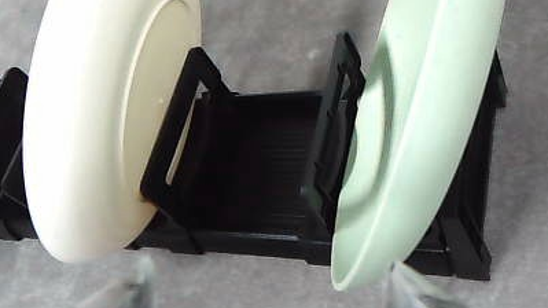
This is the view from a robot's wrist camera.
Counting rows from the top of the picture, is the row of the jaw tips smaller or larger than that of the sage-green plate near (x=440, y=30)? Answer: Larger
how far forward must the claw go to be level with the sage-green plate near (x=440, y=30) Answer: 7.5 cm
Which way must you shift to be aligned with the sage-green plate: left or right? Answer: Right
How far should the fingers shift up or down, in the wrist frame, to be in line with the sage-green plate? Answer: Up: 4.1 cm
